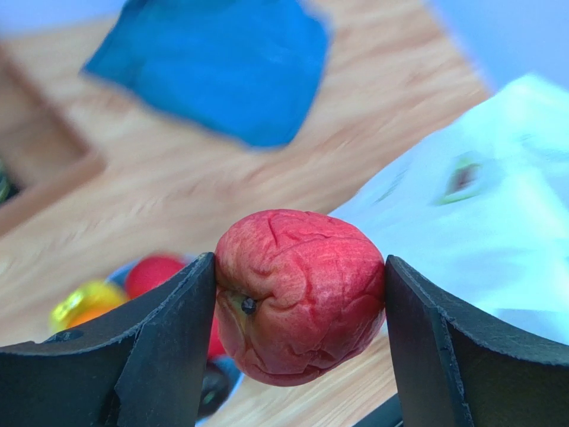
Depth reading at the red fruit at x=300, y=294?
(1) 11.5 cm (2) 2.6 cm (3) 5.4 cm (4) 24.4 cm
(1) 11.5 cm
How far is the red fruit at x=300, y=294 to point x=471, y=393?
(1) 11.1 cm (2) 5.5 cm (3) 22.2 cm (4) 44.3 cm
(2) 5.5 cm
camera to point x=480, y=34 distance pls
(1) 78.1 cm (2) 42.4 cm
(1) 78.1 cm
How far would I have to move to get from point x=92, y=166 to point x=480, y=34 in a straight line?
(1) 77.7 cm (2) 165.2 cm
(1) 77.7 cm
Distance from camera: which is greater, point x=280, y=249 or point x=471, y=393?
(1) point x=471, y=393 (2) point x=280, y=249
(2) point x=280, y=249
